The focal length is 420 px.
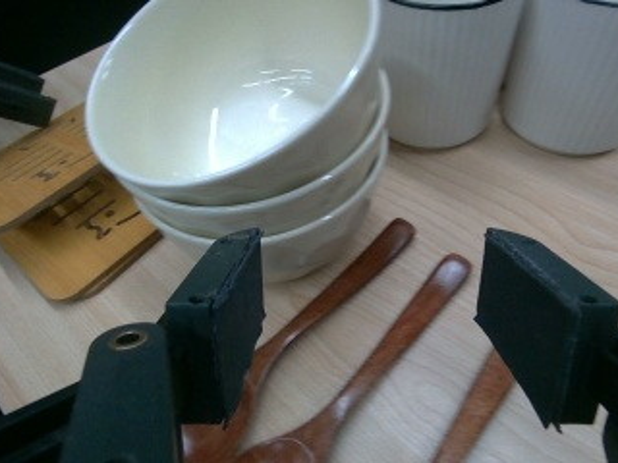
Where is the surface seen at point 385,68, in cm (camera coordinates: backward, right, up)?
(-24.3, 4.5, 9.6)

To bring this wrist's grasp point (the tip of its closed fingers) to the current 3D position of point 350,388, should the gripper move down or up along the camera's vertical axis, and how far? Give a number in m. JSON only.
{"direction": "down", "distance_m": 0.062}

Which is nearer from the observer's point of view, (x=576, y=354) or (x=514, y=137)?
(x=576, y=354)

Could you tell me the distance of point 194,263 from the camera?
0.242 metres

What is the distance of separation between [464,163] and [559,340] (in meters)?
0.211

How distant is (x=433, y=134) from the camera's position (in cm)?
26.1

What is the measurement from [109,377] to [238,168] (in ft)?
0.268

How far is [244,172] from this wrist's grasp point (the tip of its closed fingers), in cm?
4.9

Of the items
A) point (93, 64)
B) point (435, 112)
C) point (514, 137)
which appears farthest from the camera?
point (93, 64)

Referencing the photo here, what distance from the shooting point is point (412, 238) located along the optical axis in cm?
22.9

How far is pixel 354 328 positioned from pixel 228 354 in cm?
13.4

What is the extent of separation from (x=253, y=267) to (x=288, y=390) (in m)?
0.116

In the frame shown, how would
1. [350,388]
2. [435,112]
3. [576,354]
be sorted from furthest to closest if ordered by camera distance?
[435,112], [350,388], [576,354]

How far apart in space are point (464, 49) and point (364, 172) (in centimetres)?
10.4

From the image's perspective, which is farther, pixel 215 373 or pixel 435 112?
pixel 435 112

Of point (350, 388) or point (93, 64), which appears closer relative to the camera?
point (350, 388)

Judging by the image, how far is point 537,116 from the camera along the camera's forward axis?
0.811 feet

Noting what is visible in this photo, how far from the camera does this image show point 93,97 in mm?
172

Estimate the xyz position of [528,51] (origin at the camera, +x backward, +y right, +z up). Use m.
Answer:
(-0.231, 0.126, 0.104)

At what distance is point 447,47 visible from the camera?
21.4cm

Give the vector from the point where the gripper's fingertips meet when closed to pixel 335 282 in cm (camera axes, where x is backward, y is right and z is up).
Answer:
(-10.3, -0.3, -2.0)

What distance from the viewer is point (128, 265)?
0.806 ft

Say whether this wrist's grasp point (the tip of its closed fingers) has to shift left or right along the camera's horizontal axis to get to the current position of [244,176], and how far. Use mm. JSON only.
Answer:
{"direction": "left", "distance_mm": 37}

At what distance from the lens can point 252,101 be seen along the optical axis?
226 mm

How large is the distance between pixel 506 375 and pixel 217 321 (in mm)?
152

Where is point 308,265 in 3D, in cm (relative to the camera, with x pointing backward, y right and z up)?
(-19.9, 0.0, -1.6)

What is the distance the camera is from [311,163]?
14.3 centimetres
